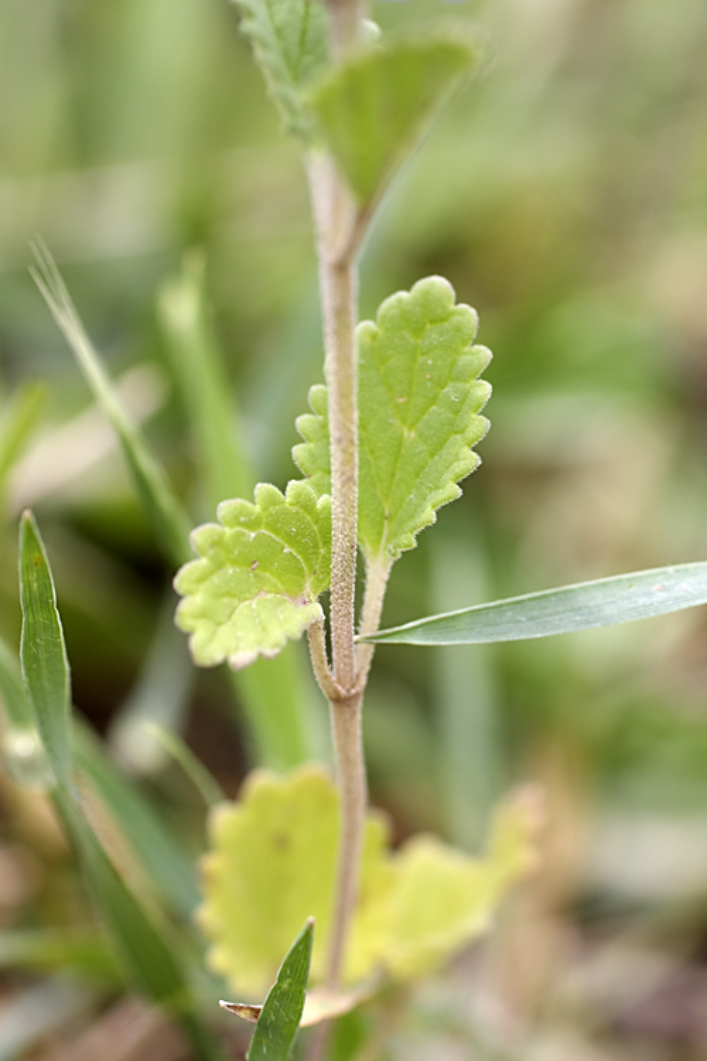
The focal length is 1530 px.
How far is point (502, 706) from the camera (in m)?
0.203
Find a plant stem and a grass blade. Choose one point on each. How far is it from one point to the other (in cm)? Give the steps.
Plant stem: pixel (344, 536), depth ≈ 9.4 cm
Grass blade: pixel (222, 483), depth ≈ 15.9 cm
Offset across the image ≈ 1.4 cm
Depth offset = 15.9 − 9.4 = 6.5 cm
Straight-line distance = √(offset across the image² + depth offset²) = √(1.4² + 6.5²) = 6.6 cm
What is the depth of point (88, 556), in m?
0.203
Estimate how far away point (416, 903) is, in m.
0.128
